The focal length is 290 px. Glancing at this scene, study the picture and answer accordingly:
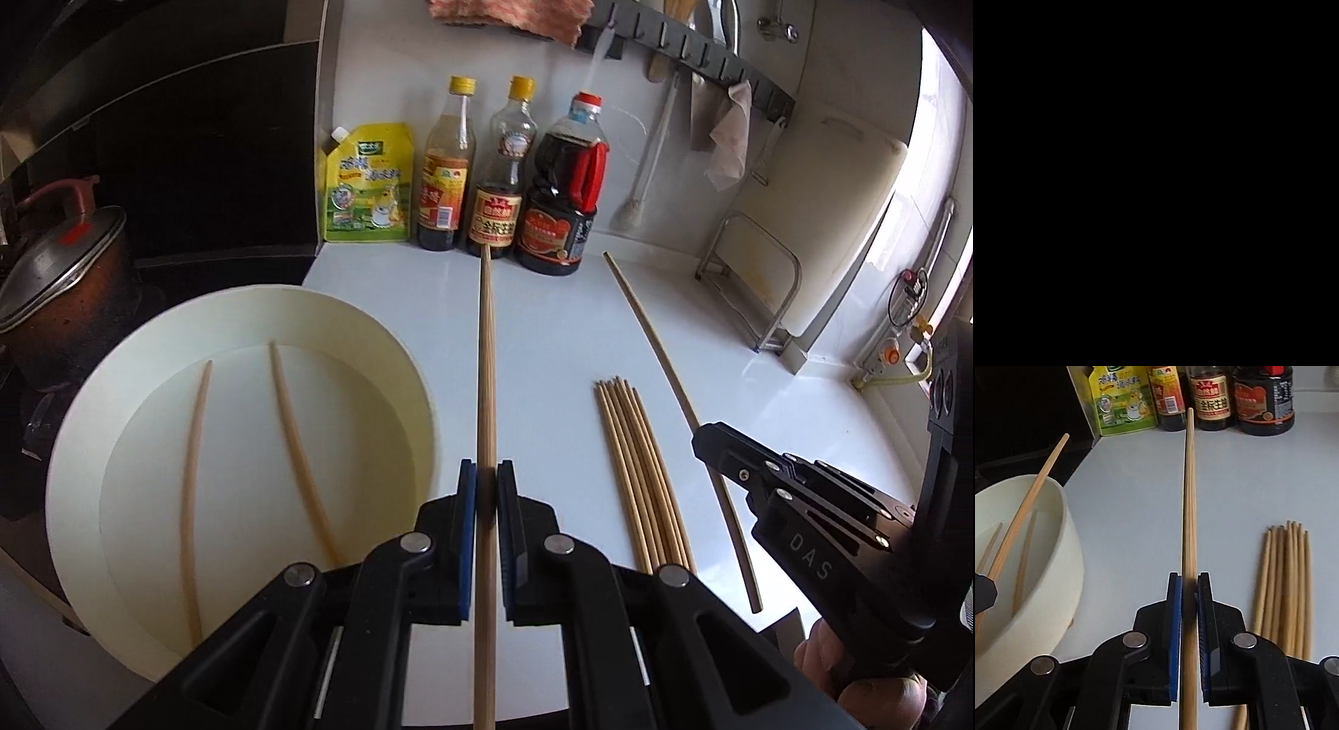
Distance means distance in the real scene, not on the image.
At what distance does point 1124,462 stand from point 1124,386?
0.170 metres

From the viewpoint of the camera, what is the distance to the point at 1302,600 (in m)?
0.227

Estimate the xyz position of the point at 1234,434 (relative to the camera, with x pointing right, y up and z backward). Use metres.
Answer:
(0.128, 0.188, -0.445)

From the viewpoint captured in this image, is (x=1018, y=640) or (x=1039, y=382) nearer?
(x=1018, y=640)

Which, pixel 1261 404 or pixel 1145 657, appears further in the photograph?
pixel 1261 404

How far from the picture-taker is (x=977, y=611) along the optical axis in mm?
137

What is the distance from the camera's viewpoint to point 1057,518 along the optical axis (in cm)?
36.6

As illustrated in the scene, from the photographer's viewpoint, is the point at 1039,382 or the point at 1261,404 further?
the point at 1039,382

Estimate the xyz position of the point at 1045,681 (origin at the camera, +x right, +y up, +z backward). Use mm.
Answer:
(-29, -35, -65)

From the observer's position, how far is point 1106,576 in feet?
1.039

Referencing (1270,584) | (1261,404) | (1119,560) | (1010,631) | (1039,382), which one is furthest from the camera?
(1039,382)

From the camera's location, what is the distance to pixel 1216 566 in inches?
11.26

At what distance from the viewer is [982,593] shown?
141 mm

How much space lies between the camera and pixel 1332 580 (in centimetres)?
23.5

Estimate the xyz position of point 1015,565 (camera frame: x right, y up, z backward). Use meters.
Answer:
(-0.174, -0.025, -0.328)

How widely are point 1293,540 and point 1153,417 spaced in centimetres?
37.8

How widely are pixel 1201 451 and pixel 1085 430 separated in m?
0.254

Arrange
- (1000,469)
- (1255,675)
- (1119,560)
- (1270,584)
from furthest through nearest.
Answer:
(1000,469) > (1119,560) > (1270,584) > (1255,675)

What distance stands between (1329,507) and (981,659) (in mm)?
374

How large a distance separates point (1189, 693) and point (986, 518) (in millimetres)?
413

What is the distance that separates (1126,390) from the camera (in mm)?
501

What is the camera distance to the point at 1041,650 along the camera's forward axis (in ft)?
0.781

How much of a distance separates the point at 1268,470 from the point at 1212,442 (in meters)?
0.124
